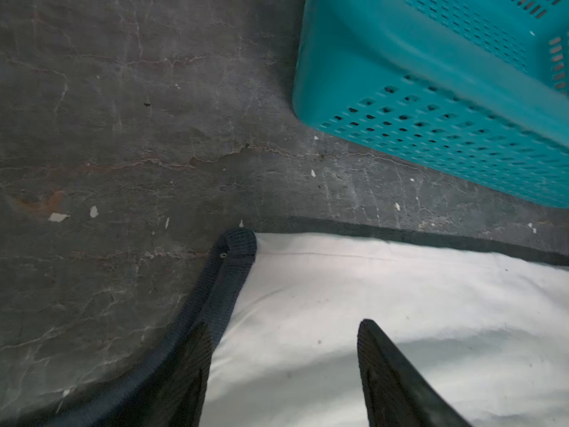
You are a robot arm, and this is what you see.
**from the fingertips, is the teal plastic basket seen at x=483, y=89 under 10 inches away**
yes

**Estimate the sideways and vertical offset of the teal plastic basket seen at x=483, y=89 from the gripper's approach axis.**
right by 2.9 inches, up by 3.3 inches

